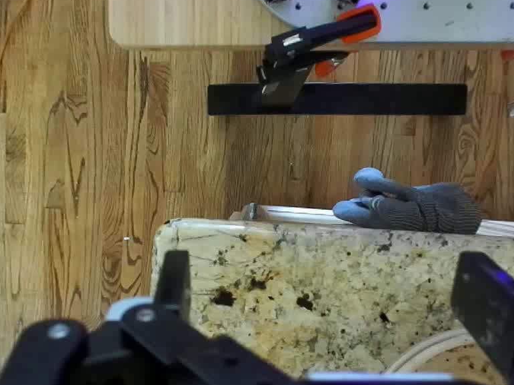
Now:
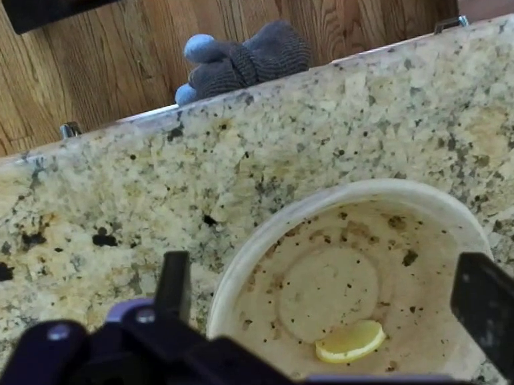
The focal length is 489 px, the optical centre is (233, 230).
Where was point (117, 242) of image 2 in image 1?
[312, 308]
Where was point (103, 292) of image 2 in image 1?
[287, 340]
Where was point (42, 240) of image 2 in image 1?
[263, 287]
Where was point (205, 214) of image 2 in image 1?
[382, 311]
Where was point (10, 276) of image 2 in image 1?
[230, 304]
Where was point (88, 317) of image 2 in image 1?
[269, 354]
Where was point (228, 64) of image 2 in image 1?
[415, 206]
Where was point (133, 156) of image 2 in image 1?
[348, 253]
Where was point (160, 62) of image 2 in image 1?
[308, 170]
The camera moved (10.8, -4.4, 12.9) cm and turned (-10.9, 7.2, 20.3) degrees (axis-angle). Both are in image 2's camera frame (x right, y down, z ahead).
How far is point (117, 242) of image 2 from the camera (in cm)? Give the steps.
Match in image 1: (312, 308)
Lens distortion: small
Without the rotation = (312, 308) rotated by (10.9, -7.2, -20.3) degrees = (256, 195)
Disparity in x = 256 − 117 = 139 px
Pixels from centre = 256 − 233 = 23 px
Depth = (focal length × move right − pixels from centre × move ahead) / disparity = (489 × 10.8 − 23 × 12.9) / 139 = (5281.2 − 296.7) / 139 = 4984.5 / 139 = 35.9 cm
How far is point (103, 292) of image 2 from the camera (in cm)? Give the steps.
Match in image 1: (287, 340)
Lens distortion: small
Without the rotation = (287, 340) rotated by (10.9, -7.2, -20.3) degrees = (244, 232)
Disparity in x = 244 − 103 = 141 px
Pixels from centre = 244 − 233 = 11 px
Depth = (focal length × move right − pixels from centre × move ahead) / disparity = (489 × 10.8 − 11 × 12.9) / 141 = (5281.2 − 141.9) / 141 = 5139.3 / 141 = 36.4 cm
